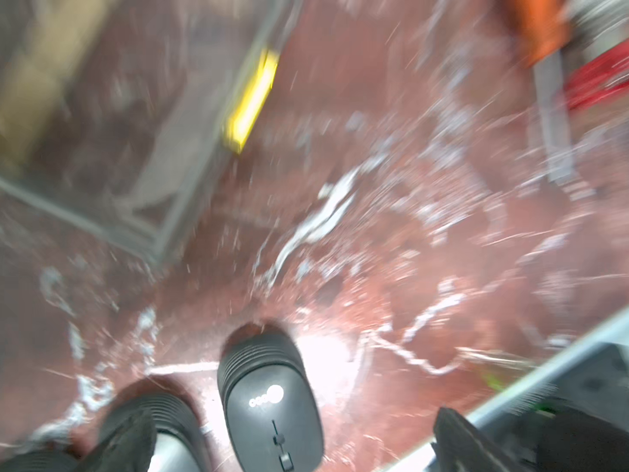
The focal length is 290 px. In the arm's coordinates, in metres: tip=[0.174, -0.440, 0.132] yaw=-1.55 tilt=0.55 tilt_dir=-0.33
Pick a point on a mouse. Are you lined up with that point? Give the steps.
Mouse: pixel (269, 406)
Going straight down, the gripper lands at: (263, 346)
Gap right in the image ≈ 0.003 m
Gap up in the image ≈ -0.033 m
Image right, in the arm's axes = (cos(yaw), sin(yaw)) = (cos(-1.55), sin(-1.55)) = (0.021, -1.000)
Image up, in the arm's axes = (-sin(yaw), cos(yaw)) = (1.000, 0.021)
Move = gap right × image right + gap up × image up = 0.003 × (0.021, -1.000) + (-0.033) × (1.000, 0.021) = (-0.033, -0.004) m
Goal = tip + move = (0.174, -0.440) + (-0.033, -0.004) = (0.141, -0.444) m
Distance to move = √((-0.033)² + (-0.004)²) = 0.033 m
Lined up (within 0.02 m)? 0.033 ≥ 0.02, so no
